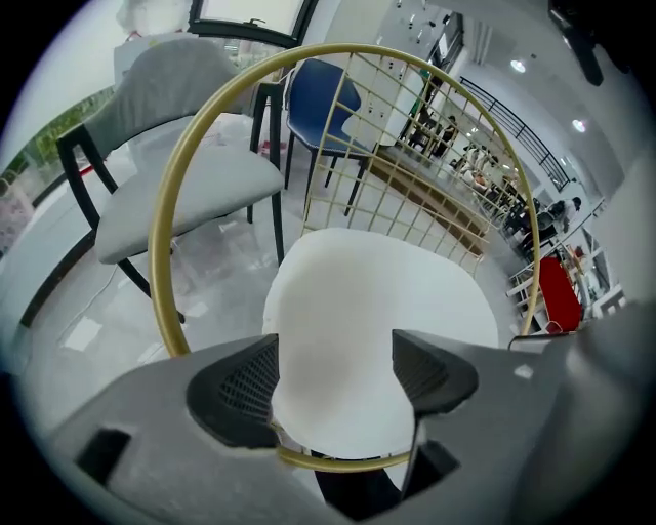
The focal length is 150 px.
- I'd like the distance from the camera to point (353, 267). In centimeters, please. Just the number.
= 19.2
- Find the depth of the cushion at (378, 303). In centimeters, please. Just the number.
= 18.8
- Hey, which is nearer the camera, point (193, 303) or point (427, 276)?
= point (427, 276)
- does the camera sit more than 8 centimetres from point (293, 386)
Reply YES or NO.
= YES
- does point (289, 187) exceed 47 centimetres in distance from the camera
Reply YES or NO.
= YES
- What distance separates point (459, 294) from the cushion at (378, 303) (centimeters)? Just the number.
= 18.4
- What's the depth of point (420, 265) in this frame (centimeters)? Just the number.
= 24.2
